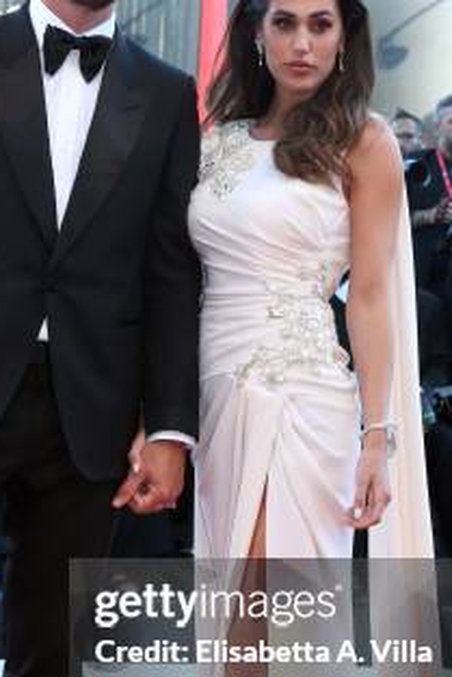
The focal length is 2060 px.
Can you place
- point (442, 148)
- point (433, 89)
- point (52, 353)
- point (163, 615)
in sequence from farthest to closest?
point (433, 89)
point (442, 148)
point (163, 615)
point (52, 353)

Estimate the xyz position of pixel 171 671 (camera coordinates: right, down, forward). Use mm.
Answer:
(-168, 1038, 6395)

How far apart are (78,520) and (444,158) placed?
4.70 m

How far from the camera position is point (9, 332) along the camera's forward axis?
3.02m

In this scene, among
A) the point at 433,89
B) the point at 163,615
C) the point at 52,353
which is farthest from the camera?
the point at 433,89

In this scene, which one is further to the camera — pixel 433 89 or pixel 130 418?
pixel 433 89

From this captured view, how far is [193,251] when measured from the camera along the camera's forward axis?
321 centimetres

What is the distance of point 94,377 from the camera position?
10.0ft

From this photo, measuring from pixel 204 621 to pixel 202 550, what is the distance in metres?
0.13

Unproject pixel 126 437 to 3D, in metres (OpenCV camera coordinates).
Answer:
(-0.15, 0.15, 3.12)

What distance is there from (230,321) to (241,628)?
1.56ft

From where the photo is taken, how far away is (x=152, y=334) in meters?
3.14

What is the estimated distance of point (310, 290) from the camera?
3.21 metres

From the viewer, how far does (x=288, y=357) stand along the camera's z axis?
125 inches

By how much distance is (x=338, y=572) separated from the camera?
3.22m

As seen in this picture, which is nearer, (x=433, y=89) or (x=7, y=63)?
(x=7, y=63)

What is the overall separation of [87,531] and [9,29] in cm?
76

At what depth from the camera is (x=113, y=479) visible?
3.10 meters

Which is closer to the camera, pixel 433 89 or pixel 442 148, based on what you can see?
pixel 442 148

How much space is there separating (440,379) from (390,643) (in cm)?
369

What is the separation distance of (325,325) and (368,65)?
0.42 meters

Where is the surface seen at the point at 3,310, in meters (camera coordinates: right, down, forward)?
(-0.33, -0.04, 3.03)

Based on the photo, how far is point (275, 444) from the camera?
10.5 feet
